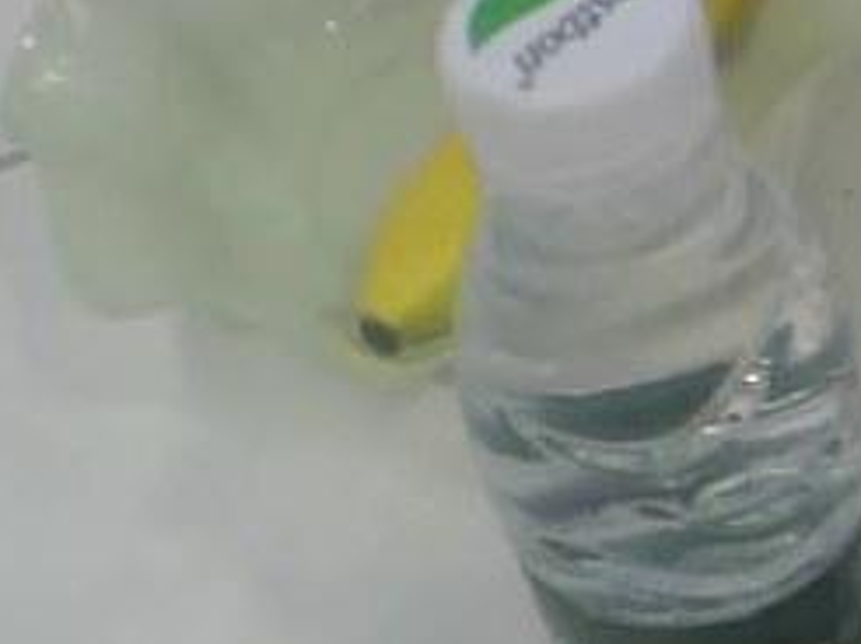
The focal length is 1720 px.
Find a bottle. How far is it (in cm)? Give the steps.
Location: (656, 341)
Endpoints: (470, 435), (839, 312)
Size in pixels = √((839 − 470)² + (435 − 312)²) = 389 px
Actual size ≈ 5.4 cm
Depth = focal length × actual size / size in pixels = 1720 × 5.4 / 389 = 23.9 cm
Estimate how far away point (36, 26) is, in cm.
44.2
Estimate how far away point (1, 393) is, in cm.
44.8
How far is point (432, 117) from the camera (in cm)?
45.6
